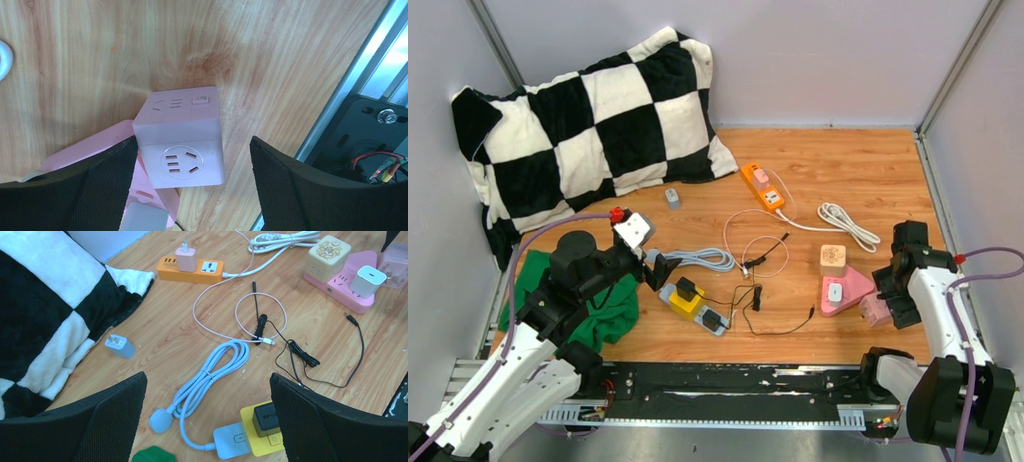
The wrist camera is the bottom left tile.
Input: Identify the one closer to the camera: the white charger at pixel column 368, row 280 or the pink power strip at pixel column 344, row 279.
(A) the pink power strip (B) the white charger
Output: B
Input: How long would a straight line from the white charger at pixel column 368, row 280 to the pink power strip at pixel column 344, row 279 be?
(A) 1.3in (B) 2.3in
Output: B
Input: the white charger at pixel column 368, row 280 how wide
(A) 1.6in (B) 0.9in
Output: A
